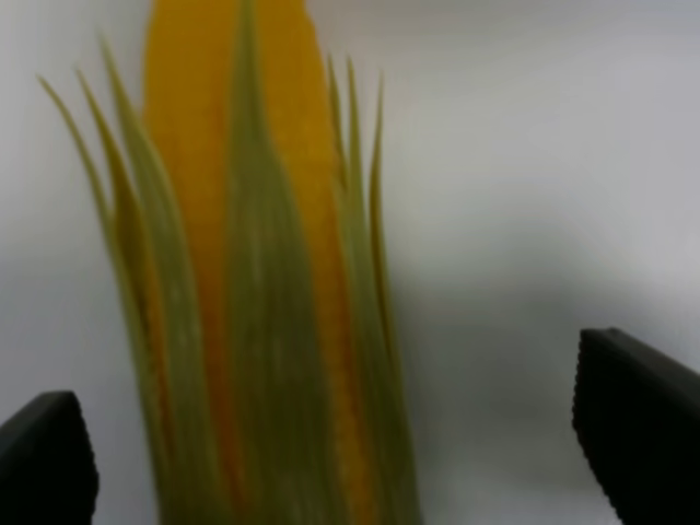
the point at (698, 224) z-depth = 0.151m.
